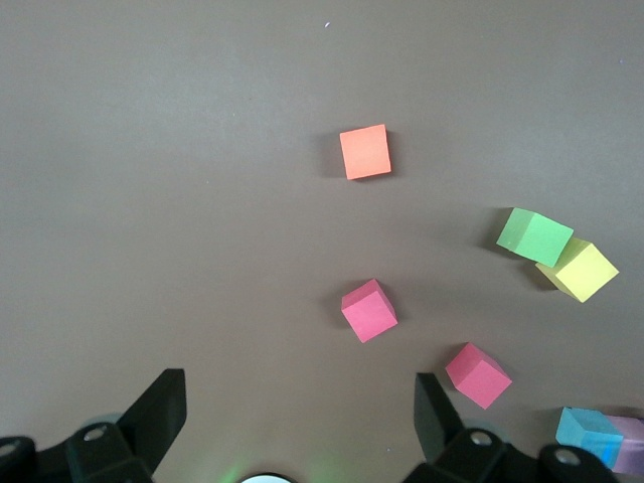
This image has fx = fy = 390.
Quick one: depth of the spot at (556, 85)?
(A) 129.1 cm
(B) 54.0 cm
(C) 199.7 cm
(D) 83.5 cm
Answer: (B)
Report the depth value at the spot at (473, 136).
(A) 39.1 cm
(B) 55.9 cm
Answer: (B)
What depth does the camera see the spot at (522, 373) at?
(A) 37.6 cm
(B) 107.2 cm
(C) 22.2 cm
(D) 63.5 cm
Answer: (D)
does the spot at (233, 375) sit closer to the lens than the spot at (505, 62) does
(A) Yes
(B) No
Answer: (B)
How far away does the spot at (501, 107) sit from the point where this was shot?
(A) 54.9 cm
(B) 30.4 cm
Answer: (A)
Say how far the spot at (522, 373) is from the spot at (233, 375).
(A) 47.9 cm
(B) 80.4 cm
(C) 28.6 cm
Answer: (A)
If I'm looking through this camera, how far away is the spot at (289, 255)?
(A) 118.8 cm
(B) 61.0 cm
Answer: (B)
